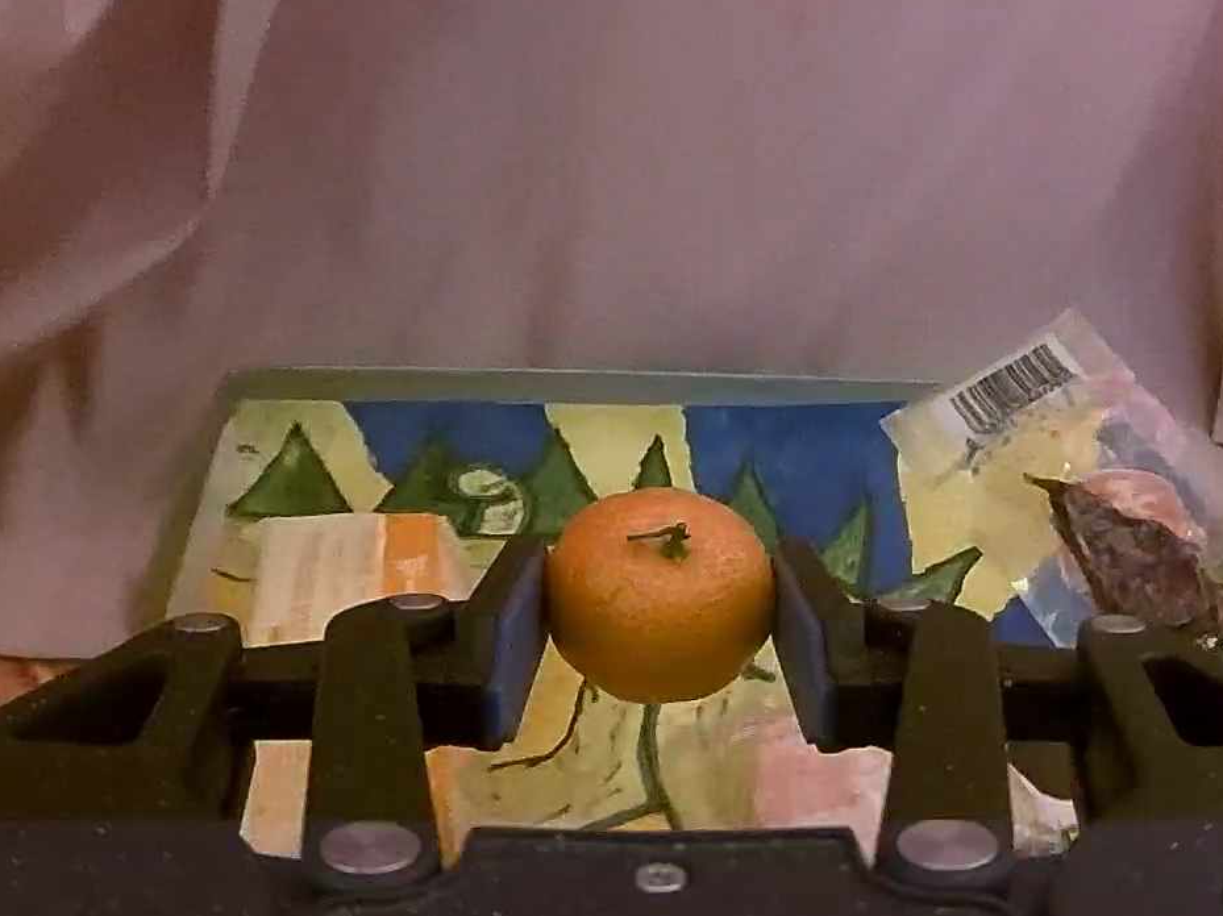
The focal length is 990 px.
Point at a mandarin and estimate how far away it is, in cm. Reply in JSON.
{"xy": [660, 595], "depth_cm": 13.8}
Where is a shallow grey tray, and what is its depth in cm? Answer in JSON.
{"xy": [196, 474], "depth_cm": 29.9}
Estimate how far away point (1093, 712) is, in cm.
8.3
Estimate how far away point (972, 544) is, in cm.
35.8
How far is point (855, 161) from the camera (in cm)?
39.5
